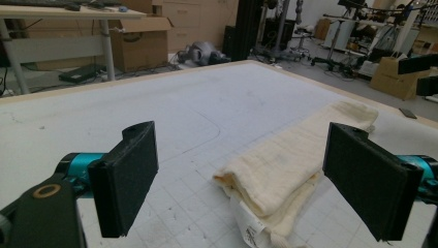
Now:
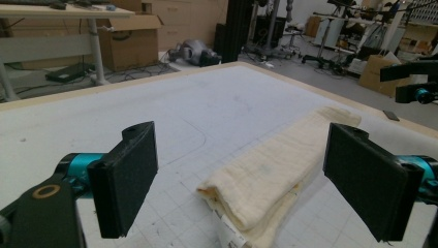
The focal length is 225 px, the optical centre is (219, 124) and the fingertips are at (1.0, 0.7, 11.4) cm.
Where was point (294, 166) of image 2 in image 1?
[311, 157]
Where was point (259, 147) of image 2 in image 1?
[275, 138]
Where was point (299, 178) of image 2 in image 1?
[316, 168]
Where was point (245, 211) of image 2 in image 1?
[263, 198]
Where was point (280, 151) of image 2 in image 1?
[296, 142]
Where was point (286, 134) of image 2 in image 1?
[301, 127]
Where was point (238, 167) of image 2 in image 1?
[254, 157]
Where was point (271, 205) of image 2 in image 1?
[289, 193]
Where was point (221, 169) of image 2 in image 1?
[237, 158]
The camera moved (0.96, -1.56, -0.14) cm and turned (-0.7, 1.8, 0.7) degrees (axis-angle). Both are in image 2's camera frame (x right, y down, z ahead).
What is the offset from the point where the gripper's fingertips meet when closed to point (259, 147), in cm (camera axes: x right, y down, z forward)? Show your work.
In image 1: (275, 138)
Lens distortion: small
Corrected for the turn = (275, 138) rotated by (0.7, -1.8, -0.7) degrees = (268, 135)
Parallax in y = 135 - 147 = -12 px
Pixels from centre = 135 - 124 = 11 px
Depth = (focal length × move down - pixels from centre × move ahead) / parallax = (225 × (-1.56) - 11 × (-0.14)) / (-12) = (-351 - (-1.54)) / (-12) = -349.46 / (-12) = 29.1 cm
Right of the camera = (x - centre x) × depth / focal length = (259 - 219) × 29.1 / 225 = 5.2 cm
Down from the camera = (y - centre y) × depth / focal length = (147 - 124) × 29.1 / 225 = 3.0 cm
From the fingertips = (right, down, depth) - fingertips = (5.2, 3.0, 29.1) - (1.0, 0.7, 11.4) = (4.2, 2.3, 17.7) cm
Between the fingers? no
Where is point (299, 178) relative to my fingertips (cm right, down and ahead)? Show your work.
In image 1: (316, 168)
Lens distortion: small
Corrected for the turn = (316, 168) rotated by (0.7, -1.8, -0.7) degrees = (308, 163)
Parallax in y = 163 - 178 = -15 px
Pixels from centre = 163 - 124 = 39 px
Depth = (focal length × move down - pixels from centre × move ahead) / parallax = (225 × (-1.56) - 39 × (-0.14)) / (-15) = (-351 - (-5.46)) / (-15) = -345.54 / (-15) = 23.0 cm
Right of the camera = (x - centre x) × depth / focal length = (299 - 219) × 23.0 / 225 = 8.2 cm
Down from the camera = (y - centre y) × depth / focal length = (178 - 124) × 23.0 / 225 = 5.5 cm
From the fingertips = (right, down, depth) - fingertips = (8.2, 5.5, 23.0) - (1.0, 0.7, 11.4) = (7.2, 4.8, 11.6) cm
Between the fingers? no
